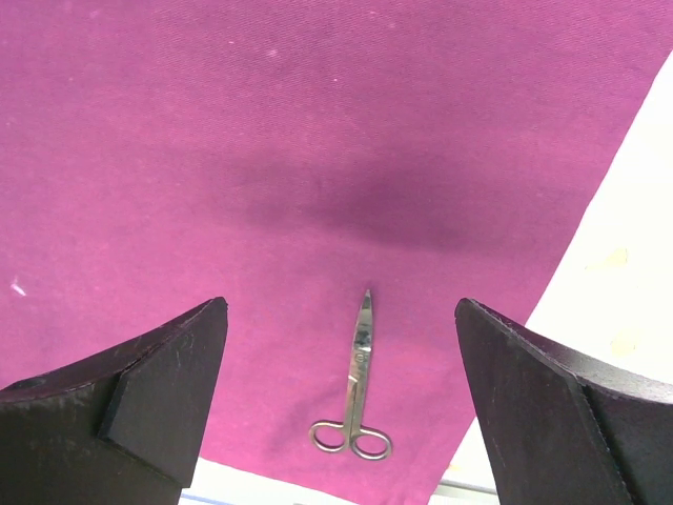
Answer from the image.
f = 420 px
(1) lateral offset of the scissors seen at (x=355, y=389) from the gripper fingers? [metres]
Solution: 0.008 m right.
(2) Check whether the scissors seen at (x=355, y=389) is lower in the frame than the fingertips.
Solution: Yes.
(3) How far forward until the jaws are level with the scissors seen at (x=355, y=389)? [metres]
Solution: Around 0.013 m.
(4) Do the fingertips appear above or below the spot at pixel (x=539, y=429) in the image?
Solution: Above.
